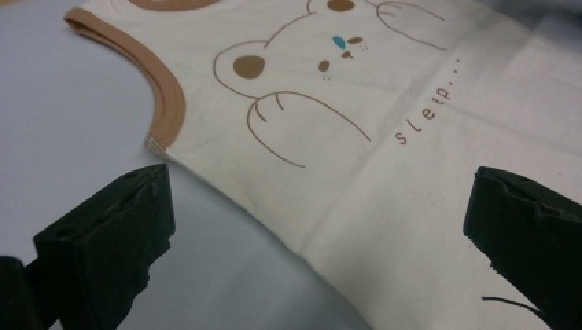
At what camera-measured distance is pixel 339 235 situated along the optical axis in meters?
0.139

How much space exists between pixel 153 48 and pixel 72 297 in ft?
0.621

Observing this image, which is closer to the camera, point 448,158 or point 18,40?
point 448,158

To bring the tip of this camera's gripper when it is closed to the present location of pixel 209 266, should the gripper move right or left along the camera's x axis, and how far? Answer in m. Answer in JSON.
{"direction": "left", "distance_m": 0.045}

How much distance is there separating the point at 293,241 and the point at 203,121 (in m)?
0.086

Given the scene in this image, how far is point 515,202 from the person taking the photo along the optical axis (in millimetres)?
71

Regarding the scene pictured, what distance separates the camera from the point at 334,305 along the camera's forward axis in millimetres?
123

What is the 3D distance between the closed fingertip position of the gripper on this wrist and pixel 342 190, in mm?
43

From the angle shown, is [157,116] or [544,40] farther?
[544,40]

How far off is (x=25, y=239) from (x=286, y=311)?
11.7 centimetres

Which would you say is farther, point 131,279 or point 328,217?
point 328,217

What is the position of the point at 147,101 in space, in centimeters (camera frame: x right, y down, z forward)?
(-8.6, -3.8, 17.8)

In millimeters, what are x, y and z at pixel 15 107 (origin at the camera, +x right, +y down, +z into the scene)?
(-157, -33, 168)

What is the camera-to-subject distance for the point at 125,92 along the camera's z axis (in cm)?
18.0

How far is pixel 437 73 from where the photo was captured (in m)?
0.210

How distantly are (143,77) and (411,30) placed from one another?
202 millimetres

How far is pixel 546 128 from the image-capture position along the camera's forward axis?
18.7cm

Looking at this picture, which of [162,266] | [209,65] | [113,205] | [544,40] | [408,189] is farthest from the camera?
[544,40]

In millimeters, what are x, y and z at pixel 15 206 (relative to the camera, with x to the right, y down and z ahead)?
(-127, 19, 137)

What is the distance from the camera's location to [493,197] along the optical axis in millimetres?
78

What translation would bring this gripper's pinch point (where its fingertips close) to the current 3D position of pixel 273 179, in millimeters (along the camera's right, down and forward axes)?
(-18, 0, 40)

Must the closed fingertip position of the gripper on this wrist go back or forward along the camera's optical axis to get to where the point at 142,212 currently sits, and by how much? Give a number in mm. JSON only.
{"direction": "back", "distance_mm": 40}

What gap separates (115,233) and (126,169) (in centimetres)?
9.9

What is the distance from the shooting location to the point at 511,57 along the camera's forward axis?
226mm

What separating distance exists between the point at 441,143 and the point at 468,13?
16.1cm

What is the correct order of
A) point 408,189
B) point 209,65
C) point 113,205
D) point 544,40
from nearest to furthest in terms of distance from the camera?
point 113,205
point 408,189
point 209,65
point 544,40

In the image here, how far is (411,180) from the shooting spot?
0.520ft
